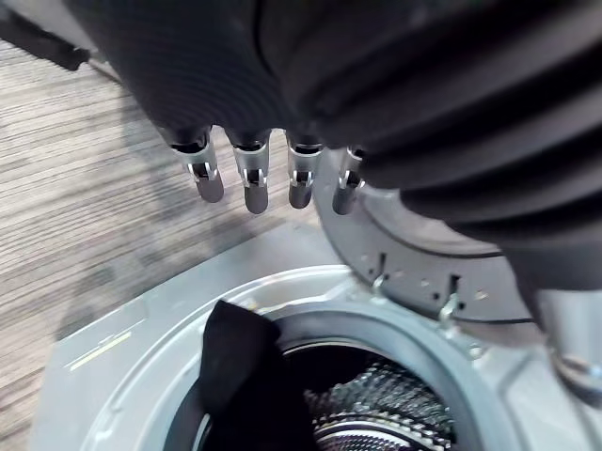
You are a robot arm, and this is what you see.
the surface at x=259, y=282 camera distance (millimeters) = 453
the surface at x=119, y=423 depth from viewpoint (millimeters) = 310
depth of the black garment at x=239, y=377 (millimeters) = 327
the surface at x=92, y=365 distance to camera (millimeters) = 398
